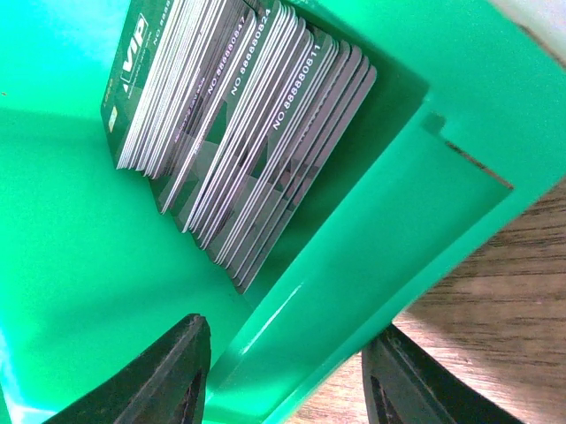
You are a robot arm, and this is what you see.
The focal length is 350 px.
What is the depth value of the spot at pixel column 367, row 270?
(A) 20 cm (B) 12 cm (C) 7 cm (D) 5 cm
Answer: C
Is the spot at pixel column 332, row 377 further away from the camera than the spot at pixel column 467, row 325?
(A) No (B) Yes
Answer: B
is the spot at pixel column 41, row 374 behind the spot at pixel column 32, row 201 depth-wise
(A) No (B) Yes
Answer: A
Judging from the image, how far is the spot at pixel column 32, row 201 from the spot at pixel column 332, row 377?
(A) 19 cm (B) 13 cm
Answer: B
